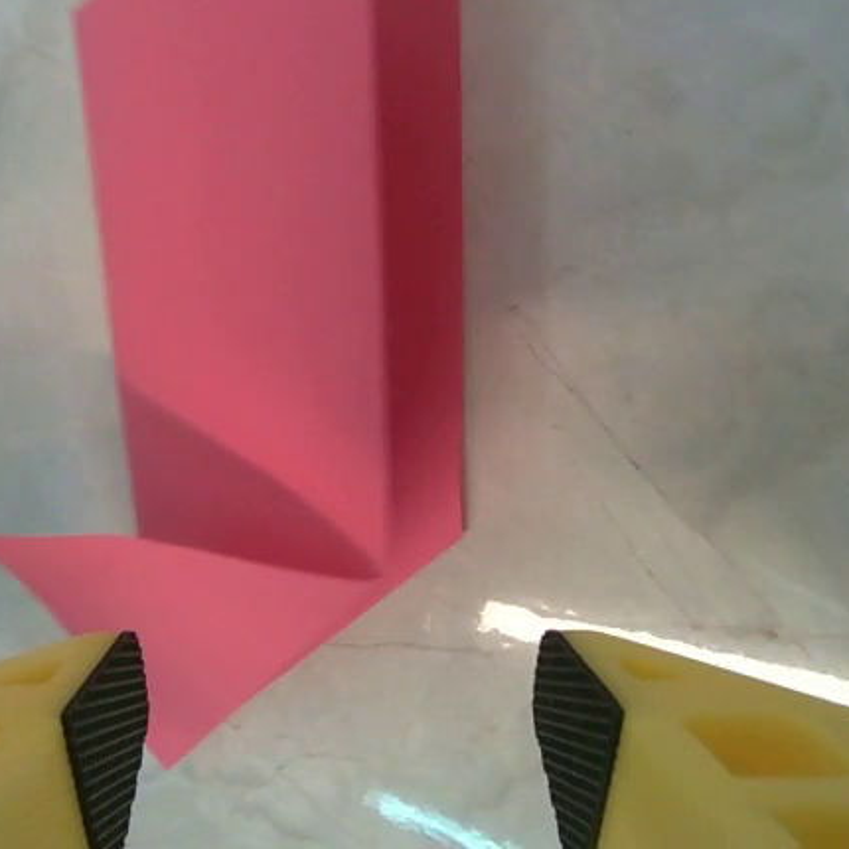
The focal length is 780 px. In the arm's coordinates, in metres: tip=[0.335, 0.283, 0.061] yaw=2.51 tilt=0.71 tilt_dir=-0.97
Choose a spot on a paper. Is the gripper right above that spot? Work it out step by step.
Paper: pixel (271, 64)
Going straight down, the gripper lands at: (518, 534)
Error right in the picture ≈ -0.048 m
Error up in the picture ≈ 0.078 m
Picture right, in the arm's axes = (cos(yaw), sin(yaw)) = (cos(2.51), sin(2.51)) = (-0.807, 0.590)
Picture up, in the arm's axes = (-sin(yaw), cos(yaw)) = (-0.590, -0.807)
Move = error right · picture right + error up · picture up = -0.048 · (-0.807, 0.590) + 0.078 · (-0.590, -0.807) = (-0.007, -0.091) m
Goal = tip + move = (0.335, 0.283) + (-0.007, -0.091) = (0.328, 0.192) m
Distance to move = √((-0.007)² + (-0.091)²) = 0.091 m
Lined up (within 0.02 m)? 0.091 ≥ 0.02, so no
